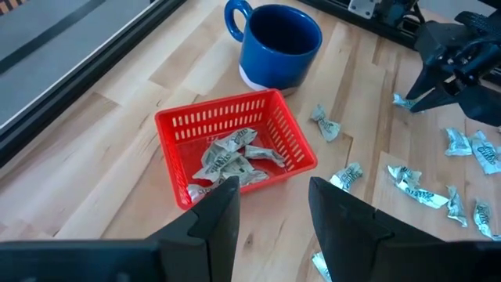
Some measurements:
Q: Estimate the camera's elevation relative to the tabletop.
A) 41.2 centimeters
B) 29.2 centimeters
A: B)
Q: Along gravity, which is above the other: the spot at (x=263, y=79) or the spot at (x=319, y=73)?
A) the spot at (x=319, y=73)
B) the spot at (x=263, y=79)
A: B)
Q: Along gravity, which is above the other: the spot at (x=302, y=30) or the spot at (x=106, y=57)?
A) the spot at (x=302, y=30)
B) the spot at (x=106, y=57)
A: A)
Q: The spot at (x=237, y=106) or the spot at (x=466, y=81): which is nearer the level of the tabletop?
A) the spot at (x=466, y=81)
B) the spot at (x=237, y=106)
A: B)
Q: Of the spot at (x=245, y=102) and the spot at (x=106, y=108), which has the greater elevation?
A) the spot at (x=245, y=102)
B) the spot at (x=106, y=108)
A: A)
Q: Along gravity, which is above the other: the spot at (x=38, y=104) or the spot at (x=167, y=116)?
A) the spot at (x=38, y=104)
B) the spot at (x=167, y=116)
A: B)
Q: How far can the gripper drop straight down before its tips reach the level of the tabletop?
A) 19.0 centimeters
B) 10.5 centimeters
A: A)
